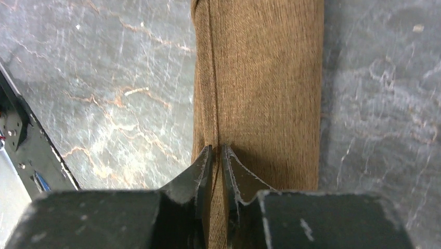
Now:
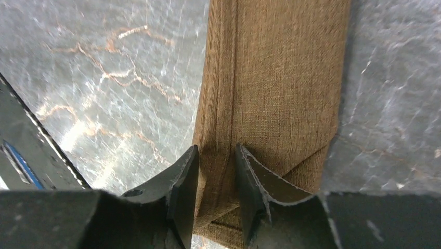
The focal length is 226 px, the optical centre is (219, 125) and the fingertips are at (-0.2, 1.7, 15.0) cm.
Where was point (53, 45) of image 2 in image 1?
[73, 94]
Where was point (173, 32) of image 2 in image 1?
[170, 97]
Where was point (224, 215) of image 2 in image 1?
out of view
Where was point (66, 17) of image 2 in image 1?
[83, 71]
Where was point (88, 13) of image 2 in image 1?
[100, 70]
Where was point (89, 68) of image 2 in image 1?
[101, 118]
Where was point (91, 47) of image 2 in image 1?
[103, 100]
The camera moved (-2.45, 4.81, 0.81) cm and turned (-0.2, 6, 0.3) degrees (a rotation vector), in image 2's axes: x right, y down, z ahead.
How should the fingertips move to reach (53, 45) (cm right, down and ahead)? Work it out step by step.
Same point in image 1: (73, 94)
Lens distortion: small
Corrected for the turn = (73, 94) rotated by (0.2, -6, -0.3) degrees = (37, 92)
Disparity in y = 92 − 45 = 47 px
Pixels from centre = 92 − 125 = -33 px
Depth = (focal length × move down − pixels from centre × move ahead) ÷ disparity = (226 × 4.81 − (-33) × 0.81) ÷ 47 = (1087.06 − (-26.73)) ÷ 47 = 1113.79 ÷ 47 = 23.7 cm
Right of the camera ≈ -17.6 cm
Down from the camera ≈ -8.5 cm
Offset = (right, down, depth) − fingertips = (-17.6, -8.5, 23.7) − (-0.2, 1.7, 15.0) = (-17.4, -10.2, 8.7) cm
Would the fingertips close on that exact spot? no
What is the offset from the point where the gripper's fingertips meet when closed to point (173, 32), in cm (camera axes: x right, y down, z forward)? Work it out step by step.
Same point in image 1: (170, 97)
Lens distortion: small
Corrected for the turn = (170, 97) rotated by (0.2, -6, -0.3) degrees = (144, 96)
Disparity in y = 96 − 32 = 64 px
Pixels from centre = 96 − 125 = -29 px
Depth = (focal length × move down − pixels from centre × move ahead) ÷ disparity = (226 × 4.81 − (-29) × 0.81) ÷ 64 = (1087.06 − (-23.49)) ÷ 64 = 1110.55 ÷ 64 = 17.4 cm
Right of the camera = (x − centre x) × depth ÷ focal length = (173 − 219) × 17.4 ÷ 226 = -3.5 cm
Down from the camera = (y − centre y) × depth ÷ focal length = (32 − 125) × 17.4 ÷ 226 = -7.2 cm
Offset = (right, down, depth) − fingertips = (-3.5, -7.2, 17.4) − (-0.2, 1.7, 15.0) = (-3.3, -8.9, 2.4) cm
Would the fingertips close on that exact spot? no
